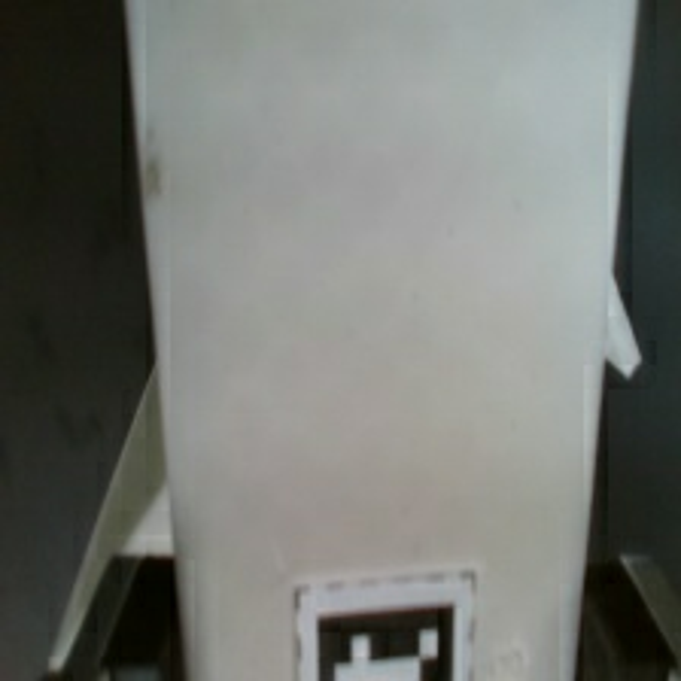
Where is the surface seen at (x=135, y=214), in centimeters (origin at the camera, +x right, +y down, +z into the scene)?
(-9.5, -3.1, 21.7)

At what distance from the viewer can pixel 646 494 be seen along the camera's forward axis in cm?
25.5

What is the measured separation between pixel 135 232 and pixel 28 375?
0.206 feet

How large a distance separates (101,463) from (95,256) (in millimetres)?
57

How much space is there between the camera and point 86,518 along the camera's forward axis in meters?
0.236

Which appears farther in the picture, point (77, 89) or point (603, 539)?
point (603, 539)

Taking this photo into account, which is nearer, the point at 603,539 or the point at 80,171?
the point at 80,171

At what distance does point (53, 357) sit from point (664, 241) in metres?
0.293

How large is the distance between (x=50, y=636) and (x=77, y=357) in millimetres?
86

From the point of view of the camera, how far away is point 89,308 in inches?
8.71

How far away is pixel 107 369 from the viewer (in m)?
0.227

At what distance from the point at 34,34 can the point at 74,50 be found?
0.053 ft

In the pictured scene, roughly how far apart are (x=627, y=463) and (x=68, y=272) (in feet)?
0.917

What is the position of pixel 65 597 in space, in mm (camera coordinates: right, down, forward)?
(-140, 74, 240)

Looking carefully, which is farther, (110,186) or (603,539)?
(603,539)

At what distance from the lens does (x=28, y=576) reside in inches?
9.32

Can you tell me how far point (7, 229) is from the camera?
21.1 centimetres

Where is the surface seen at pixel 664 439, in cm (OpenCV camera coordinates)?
(16.6, 3.1, 25.1)

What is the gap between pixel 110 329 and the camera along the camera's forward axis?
0.735 ft

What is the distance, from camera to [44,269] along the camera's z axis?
0.216 m

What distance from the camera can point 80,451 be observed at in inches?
9.10
